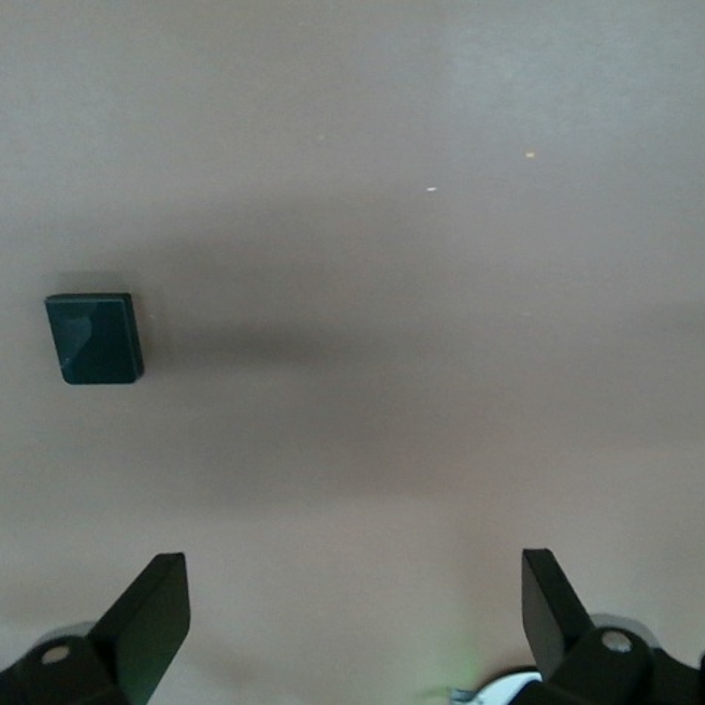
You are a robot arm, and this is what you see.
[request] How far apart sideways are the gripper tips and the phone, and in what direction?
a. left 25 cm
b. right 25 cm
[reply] a
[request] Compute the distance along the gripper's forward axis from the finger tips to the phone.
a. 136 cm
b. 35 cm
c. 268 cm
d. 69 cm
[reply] b
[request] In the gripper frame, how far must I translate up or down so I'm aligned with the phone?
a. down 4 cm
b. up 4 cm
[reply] b
